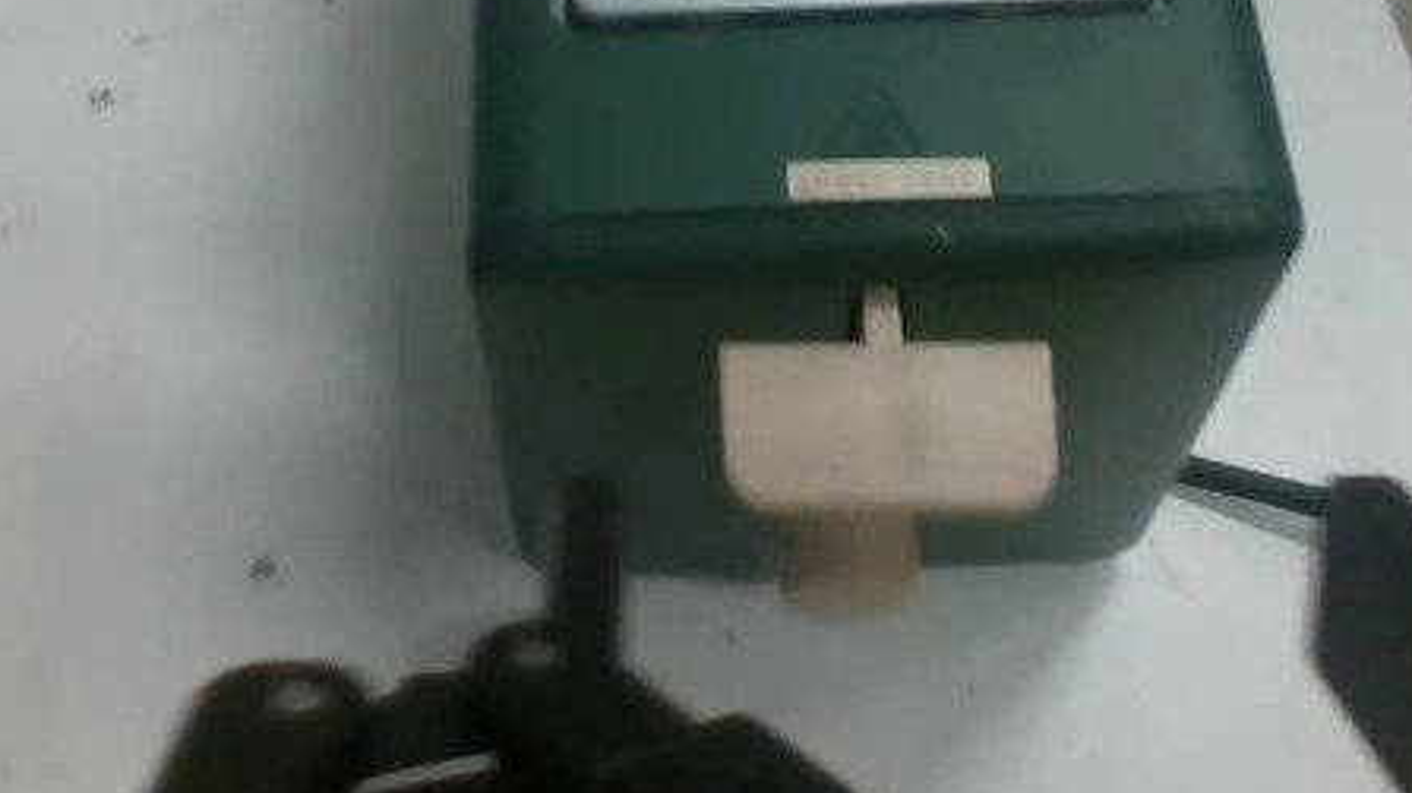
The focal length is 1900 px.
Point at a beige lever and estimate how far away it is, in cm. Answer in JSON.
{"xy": [892, 428], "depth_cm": 29.6}
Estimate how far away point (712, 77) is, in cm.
29.8
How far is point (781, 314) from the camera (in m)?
0.299
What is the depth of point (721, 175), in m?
0.290
